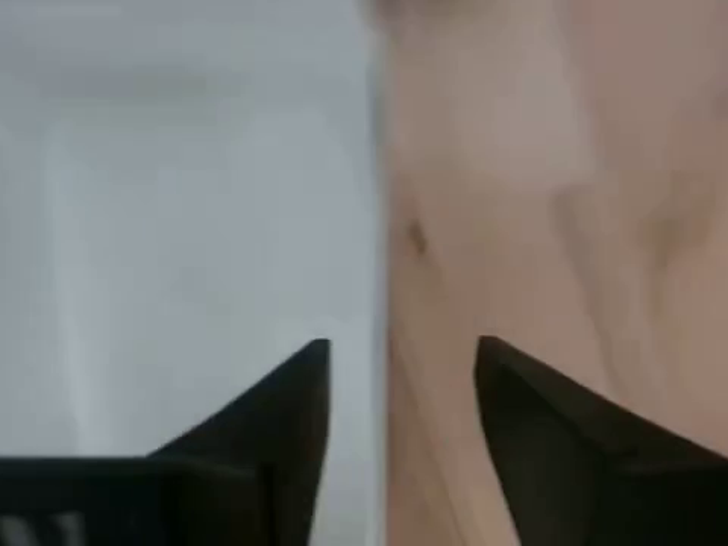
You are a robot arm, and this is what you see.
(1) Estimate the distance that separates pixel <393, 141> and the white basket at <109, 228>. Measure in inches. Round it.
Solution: approx. 5 inches
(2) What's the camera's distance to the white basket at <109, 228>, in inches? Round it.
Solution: approx. 9 inches
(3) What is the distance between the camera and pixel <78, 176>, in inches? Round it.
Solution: approx. 9 inches
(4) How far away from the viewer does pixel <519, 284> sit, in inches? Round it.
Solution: approx. 8 inches
